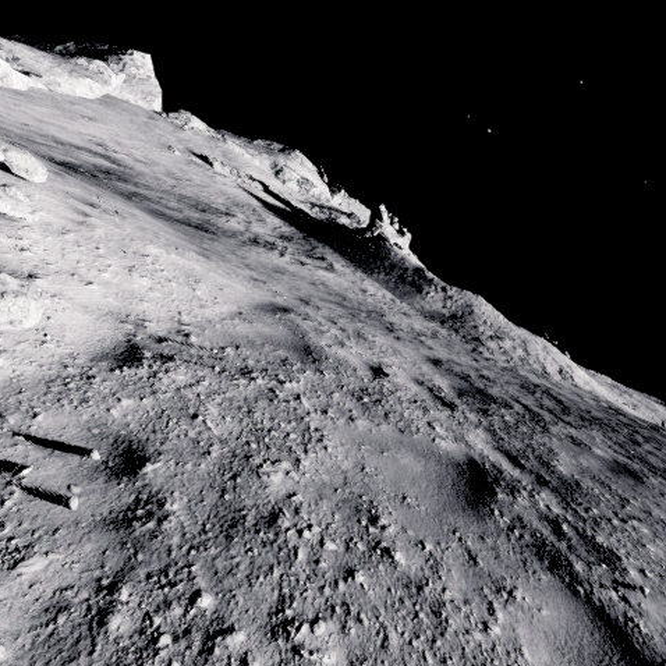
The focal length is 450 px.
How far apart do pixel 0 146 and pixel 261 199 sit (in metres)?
33.6

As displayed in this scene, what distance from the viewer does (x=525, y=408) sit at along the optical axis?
821cm

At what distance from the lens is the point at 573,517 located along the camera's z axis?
4.05 meters

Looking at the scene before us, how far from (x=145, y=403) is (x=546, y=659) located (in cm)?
275

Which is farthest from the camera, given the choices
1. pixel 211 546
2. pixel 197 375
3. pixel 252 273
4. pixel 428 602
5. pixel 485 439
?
pixel 252 273

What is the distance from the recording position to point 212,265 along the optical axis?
7.70 m

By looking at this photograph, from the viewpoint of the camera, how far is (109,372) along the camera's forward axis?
10.9 feet

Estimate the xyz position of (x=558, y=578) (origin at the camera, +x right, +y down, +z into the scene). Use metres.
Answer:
(1.52, 1.65, 2.94)

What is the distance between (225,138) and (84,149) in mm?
31420

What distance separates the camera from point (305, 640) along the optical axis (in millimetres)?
1894

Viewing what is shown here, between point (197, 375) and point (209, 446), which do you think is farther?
point (197, 375)

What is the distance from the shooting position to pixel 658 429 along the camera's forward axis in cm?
1546

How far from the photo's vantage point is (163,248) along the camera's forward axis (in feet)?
20.9

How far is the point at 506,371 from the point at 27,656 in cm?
1495

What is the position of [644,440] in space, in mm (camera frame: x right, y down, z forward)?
(7456, 2579, 10085)

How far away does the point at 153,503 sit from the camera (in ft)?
7.57

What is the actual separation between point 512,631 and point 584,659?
43 cm

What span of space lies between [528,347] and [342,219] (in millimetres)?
28068

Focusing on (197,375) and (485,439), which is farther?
(485,439)

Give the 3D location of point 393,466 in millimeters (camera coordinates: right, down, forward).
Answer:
(499, 1057, 3578)

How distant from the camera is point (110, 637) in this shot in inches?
65.3

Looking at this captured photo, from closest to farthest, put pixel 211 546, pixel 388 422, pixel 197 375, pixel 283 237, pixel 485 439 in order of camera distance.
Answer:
pixel 211 546
pixel 197 375
pixel 388 422
pixel 485 439
pixel 283 237

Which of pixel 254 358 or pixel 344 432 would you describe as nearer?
pixel 344 432
